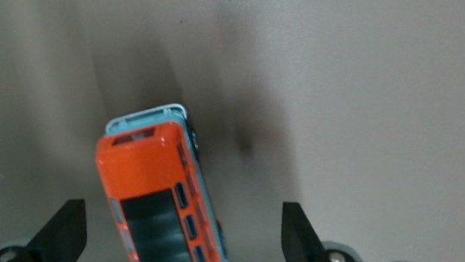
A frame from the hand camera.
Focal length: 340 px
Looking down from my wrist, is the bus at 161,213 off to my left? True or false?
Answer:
True.
